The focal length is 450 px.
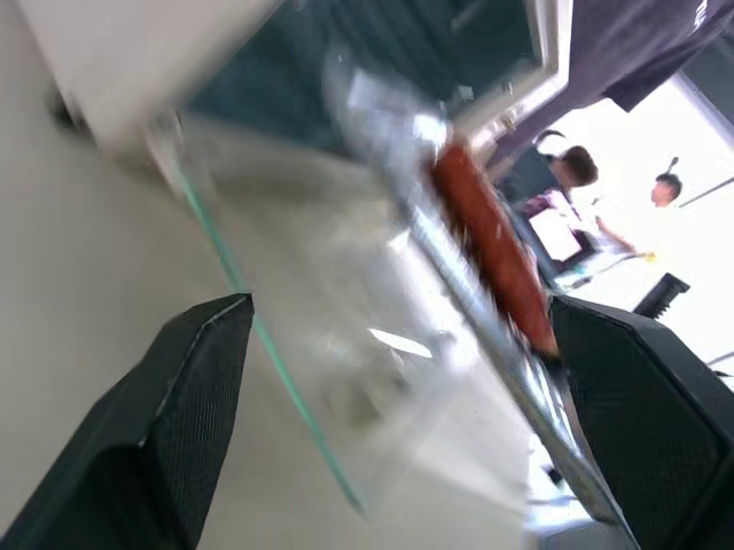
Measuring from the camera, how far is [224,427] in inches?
3.18

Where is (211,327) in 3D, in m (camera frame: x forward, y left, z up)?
(0.078, 0.027, -0.009)

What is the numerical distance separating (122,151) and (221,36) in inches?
2.58

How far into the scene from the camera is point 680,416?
0.202 feet

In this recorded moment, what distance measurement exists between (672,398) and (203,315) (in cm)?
7.5

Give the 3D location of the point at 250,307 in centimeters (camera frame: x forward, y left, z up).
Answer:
(9.9, 2.5, -0.7)

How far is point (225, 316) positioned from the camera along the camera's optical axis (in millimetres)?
84

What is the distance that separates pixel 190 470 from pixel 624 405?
6.9cm

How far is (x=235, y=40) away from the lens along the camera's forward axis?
14.4 centimetres

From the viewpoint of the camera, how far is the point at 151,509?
0.200ft

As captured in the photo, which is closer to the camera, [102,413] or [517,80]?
[102,413]

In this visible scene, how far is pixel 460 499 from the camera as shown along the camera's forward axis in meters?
0.252

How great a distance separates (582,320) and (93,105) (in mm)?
175

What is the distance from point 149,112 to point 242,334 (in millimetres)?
113

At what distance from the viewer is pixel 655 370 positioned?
0.067 m

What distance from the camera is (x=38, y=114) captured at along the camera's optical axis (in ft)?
0.500

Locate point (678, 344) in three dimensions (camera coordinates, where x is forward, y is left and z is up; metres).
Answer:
(0.072, -0.050, -0.011)

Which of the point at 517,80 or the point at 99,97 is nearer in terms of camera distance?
the point at 99,97

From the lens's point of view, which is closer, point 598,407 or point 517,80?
point 598,407

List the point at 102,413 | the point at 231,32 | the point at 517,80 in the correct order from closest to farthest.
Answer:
the point at 102,413
the point at 231,32
the point at 517,80

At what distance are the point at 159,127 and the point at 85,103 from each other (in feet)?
0.085

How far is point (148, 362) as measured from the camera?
67mm

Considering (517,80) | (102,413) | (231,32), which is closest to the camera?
(102,413)
